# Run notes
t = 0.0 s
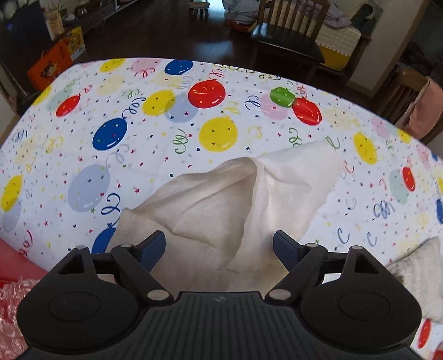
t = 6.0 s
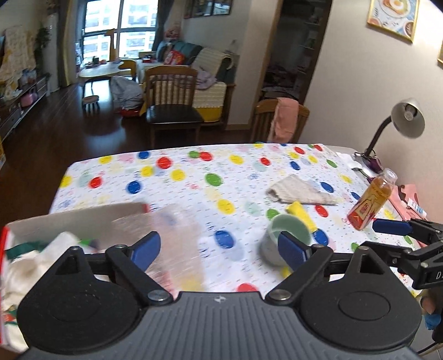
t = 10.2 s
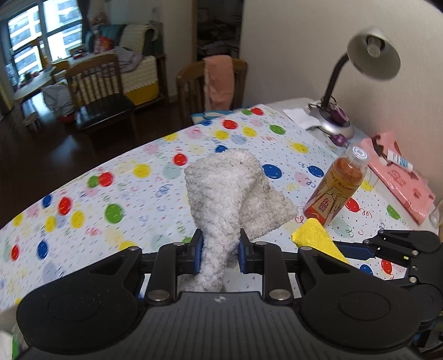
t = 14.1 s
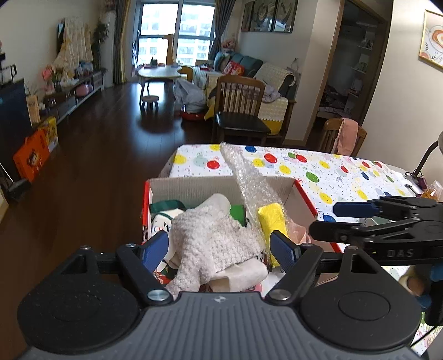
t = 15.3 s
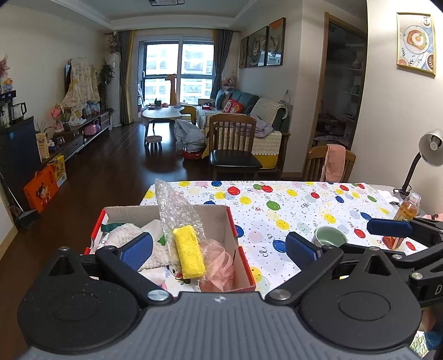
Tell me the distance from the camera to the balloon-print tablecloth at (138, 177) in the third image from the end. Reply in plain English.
The distance from the camera to the balloon-print tablecloth at (138, 177) in the third image from the end is 451 millimetres.
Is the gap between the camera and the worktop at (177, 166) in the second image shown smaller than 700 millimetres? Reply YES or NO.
YES
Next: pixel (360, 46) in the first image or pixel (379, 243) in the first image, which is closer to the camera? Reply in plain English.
Of the two, pixel (360, 46) in the first image and pixel (379, 243) in the first image, the one nearest the camera is pixel (379, 243) in the first image.
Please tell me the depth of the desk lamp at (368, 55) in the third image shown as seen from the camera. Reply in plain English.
From the lens, the desk lamp at (368, 55) in the third image shown is about 336 millimetres away.
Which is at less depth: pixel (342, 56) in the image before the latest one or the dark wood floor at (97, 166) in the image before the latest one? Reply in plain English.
For pixel (342, 56) in the image before the latest one versus the dark wood floor at (97, 166) in the image before the latest one, closer to the camera is the dark wood floor at (97, 166) in the image before the latest one.
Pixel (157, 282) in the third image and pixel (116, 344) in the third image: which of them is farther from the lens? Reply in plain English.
Depth comparison of pixel (157, 282) in the third image and pixel (116, 344) in the third image: the farther is pixel (157, 282) in the third image.
